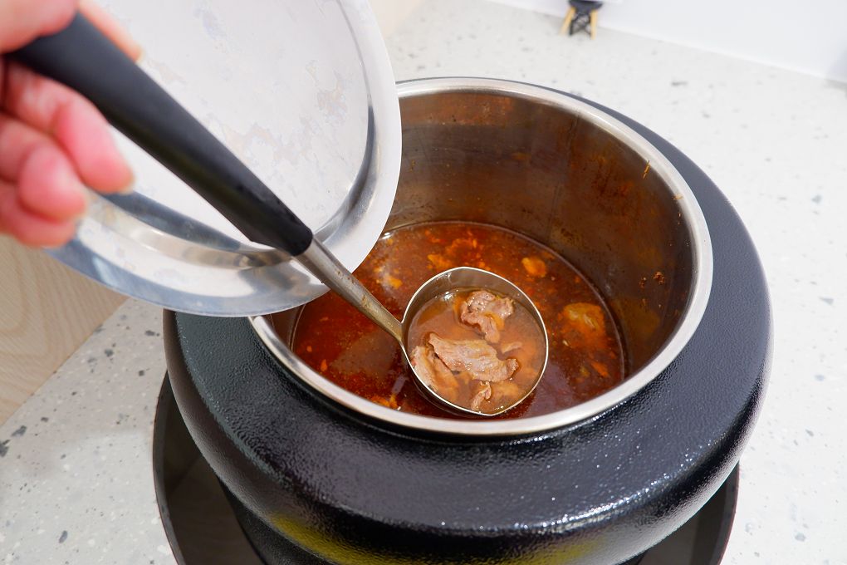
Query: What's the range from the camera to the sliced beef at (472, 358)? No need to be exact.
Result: Around 21 in.
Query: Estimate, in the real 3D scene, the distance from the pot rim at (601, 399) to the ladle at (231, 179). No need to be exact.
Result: Around 7 in.
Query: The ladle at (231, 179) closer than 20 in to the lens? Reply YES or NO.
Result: YES.
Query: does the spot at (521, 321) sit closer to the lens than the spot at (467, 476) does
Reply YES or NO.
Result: NO.
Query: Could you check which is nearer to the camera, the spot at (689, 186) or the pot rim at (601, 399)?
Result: The pot rim at (601, 399).
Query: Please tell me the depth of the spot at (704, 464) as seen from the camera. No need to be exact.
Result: Around 16 in.
